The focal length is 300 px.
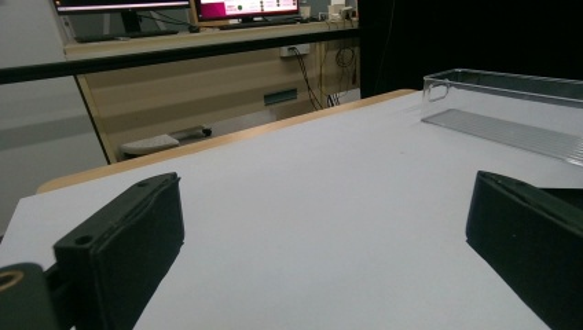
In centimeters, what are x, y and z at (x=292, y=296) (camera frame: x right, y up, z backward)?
(0.0, -9.3, -21.1)

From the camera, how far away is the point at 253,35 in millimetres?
1437

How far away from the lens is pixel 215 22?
1.722m

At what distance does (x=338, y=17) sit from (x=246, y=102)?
2.772 feet

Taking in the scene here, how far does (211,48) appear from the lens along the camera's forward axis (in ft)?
3.599

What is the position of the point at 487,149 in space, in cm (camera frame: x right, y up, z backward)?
(26.0, 2.1, -39.6)

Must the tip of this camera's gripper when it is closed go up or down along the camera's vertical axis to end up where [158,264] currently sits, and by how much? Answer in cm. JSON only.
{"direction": "down", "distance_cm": 1.9}

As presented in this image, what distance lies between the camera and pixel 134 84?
4.237ft

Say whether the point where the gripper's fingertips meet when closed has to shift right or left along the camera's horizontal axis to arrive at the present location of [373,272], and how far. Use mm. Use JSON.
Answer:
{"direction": "right", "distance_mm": 51}

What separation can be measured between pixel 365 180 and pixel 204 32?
140.9cm

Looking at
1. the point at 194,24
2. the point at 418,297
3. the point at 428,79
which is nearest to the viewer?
the point at 418,297

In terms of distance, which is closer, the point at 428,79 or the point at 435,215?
the point at 435,215

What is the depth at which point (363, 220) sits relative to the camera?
11.01 inches

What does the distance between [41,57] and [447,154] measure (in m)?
1.346

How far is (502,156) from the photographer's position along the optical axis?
0.374 m

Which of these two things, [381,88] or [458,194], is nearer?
[458,194]

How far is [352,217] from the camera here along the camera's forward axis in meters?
0.285

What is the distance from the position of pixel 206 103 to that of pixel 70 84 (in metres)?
0.553

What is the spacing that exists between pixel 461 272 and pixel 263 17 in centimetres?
187.3

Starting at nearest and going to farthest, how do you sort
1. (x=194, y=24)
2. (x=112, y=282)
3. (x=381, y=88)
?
1. (x=112, y=282)
2. (x=381, y=88)
3. (x=194, y=24)

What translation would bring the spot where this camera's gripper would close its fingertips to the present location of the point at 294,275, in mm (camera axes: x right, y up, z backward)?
(-8, -77, -114)

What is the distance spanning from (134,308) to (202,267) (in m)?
0.184

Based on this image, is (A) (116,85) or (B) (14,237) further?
(A) (116,85)

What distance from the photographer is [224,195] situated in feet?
1.105

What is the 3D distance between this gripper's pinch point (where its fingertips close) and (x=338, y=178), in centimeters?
24.6

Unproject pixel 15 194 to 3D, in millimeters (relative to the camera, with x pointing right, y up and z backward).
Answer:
(-1104, -117, -1183)

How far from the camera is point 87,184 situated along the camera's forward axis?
380 mm
